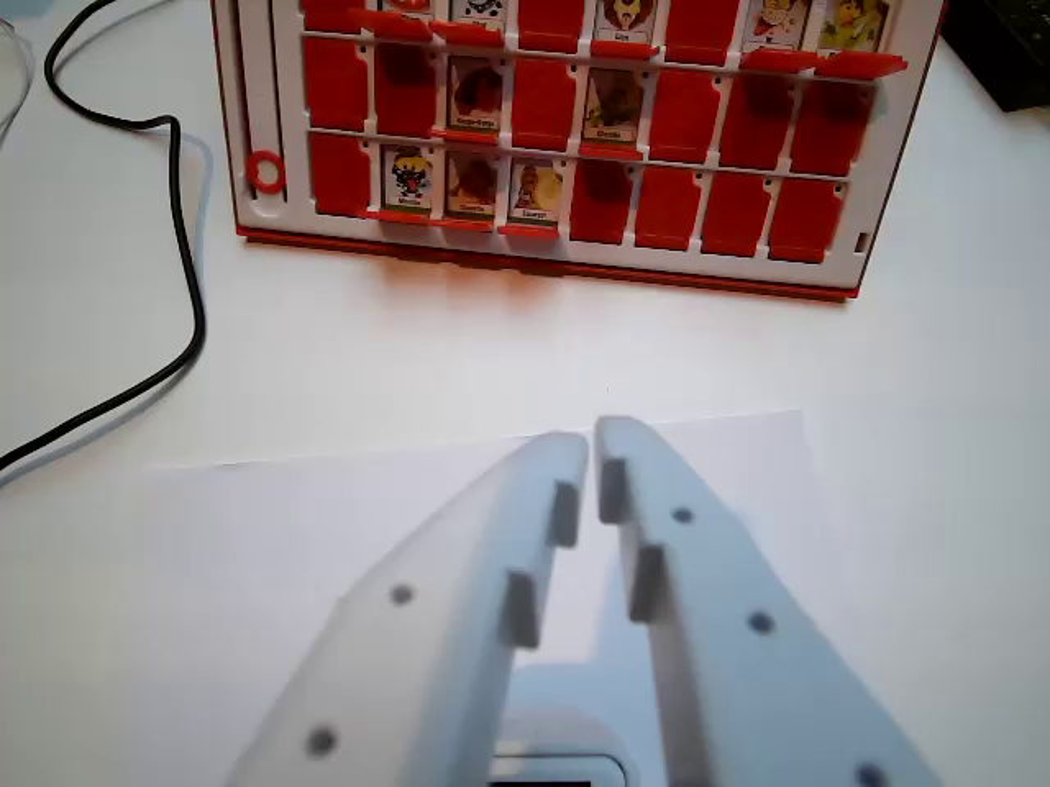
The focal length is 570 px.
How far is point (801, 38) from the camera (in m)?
0.232
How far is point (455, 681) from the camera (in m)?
0.055
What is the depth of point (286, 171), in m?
0.276
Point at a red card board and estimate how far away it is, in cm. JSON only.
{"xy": [558, 125], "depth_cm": 25.6}
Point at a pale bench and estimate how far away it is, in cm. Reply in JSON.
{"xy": [328, 377], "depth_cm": 26.7}
